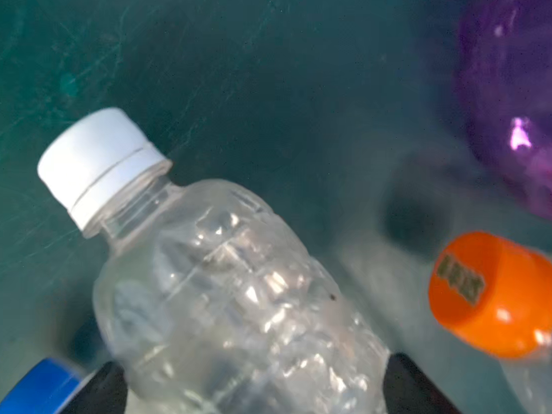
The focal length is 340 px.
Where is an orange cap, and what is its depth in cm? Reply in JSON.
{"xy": [494, 282], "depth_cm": 9.3}
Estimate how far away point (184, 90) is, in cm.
13.1
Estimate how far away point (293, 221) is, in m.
0.14
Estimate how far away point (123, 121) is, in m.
0.10
